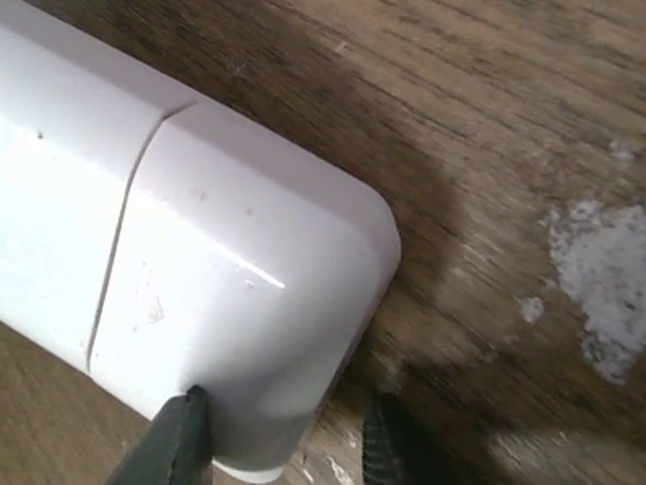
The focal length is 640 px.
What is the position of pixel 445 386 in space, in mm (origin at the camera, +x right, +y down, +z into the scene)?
(17, 20, 91)

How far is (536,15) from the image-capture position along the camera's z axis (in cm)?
7.2

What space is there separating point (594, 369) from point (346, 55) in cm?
5.3

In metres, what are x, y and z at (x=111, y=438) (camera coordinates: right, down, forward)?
(-0.055, 0.051, 0.165)

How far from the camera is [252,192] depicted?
3.22 inches

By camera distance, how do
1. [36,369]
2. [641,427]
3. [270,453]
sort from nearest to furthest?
[641,427], [270,453], [36,369]

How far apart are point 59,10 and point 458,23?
104 millimetres

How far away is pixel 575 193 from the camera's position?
2.88 inches

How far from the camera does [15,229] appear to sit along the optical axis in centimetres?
9.7

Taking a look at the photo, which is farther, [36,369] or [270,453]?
[36,369]

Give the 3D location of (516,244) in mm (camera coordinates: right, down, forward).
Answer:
(24, 0, 79)

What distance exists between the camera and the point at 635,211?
0.069 meters

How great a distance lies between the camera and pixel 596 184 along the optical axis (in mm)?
71

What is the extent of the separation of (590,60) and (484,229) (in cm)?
2.4

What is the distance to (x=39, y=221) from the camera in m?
0.094

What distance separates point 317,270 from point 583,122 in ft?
0.116

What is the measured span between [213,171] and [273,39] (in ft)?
0.094

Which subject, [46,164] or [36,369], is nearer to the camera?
[46,164]

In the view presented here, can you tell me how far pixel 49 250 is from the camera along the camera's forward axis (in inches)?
3.76

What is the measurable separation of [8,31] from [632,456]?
10.2 centimetres

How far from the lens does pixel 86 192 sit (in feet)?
0.287

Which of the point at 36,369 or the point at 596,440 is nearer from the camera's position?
the point at 596,440

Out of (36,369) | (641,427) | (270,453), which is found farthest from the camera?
(36,369)
